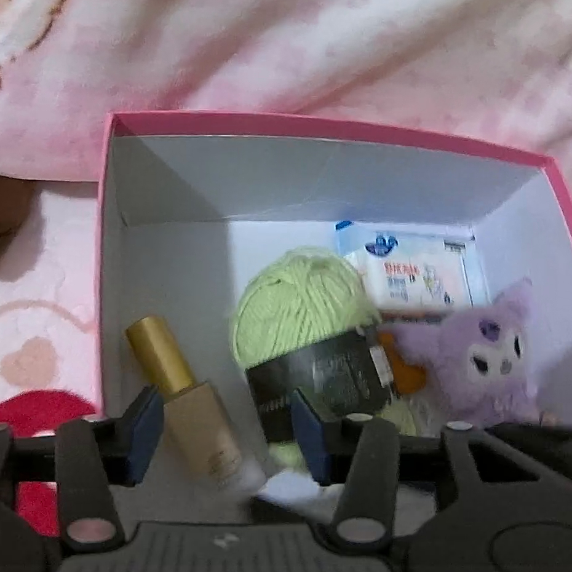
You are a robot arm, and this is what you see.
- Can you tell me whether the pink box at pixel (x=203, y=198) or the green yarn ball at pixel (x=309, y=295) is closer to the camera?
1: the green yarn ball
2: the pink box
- 1
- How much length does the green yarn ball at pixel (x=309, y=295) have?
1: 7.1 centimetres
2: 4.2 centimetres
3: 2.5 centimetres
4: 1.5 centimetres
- 1
